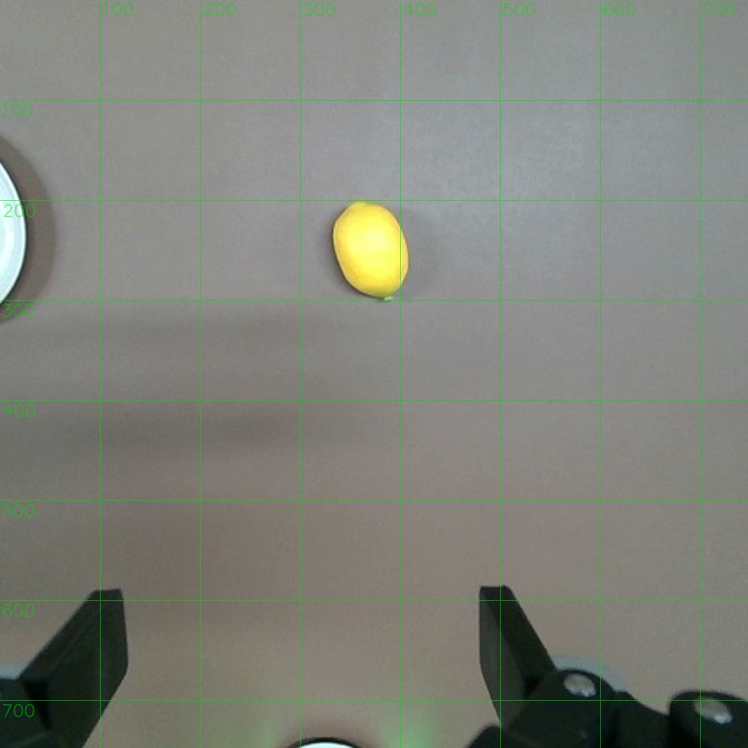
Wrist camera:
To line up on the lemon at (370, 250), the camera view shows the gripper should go up.
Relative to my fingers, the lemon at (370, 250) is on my right.
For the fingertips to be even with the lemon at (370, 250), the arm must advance 0.375 m.
